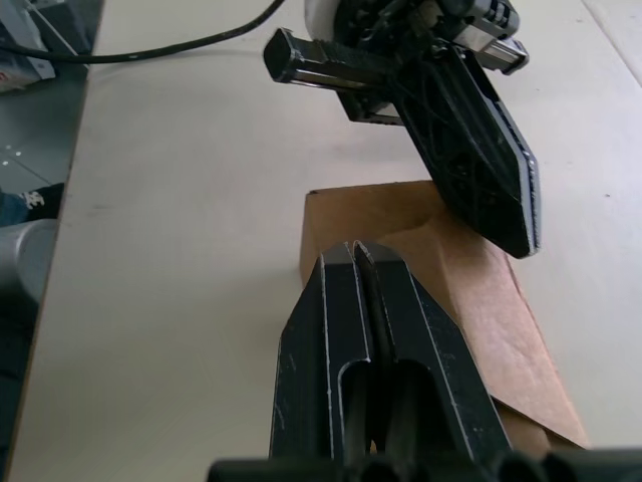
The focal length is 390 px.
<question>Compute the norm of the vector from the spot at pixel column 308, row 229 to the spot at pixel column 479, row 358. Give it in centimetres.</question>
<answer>~6.2 centimetres</answer>
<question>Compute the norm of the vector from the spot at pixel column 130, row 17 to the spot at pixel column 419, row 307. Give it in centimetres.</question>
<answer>~29.0 centimetres</answer>
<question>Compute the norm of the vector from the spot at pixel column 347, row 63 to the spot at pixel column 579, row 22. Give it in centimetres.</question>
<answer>~25.8 centimetres</answer>
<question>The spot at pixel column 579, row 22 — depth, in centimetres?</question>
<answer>~28.0 centimetres</answer>
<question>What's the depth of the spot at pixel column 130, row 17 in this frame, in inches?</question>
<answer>~10.2 inches</answer>
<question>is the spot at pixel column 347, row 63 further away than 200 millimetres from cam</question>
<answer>nope</answer>
